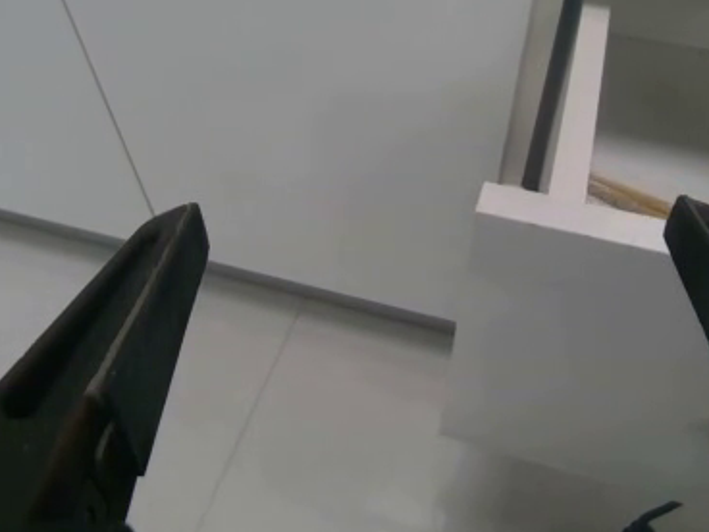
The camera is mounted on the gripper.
Seen from the camera, the point at column 650, row 35 lies at a depth of 56.3 centimetres.
The z-distance from the camera to the point at column 571, row 178 is 29.2 centimetres.
Looking through the camera, the point at column 243, row 135 is about 53.4 centimetres away.
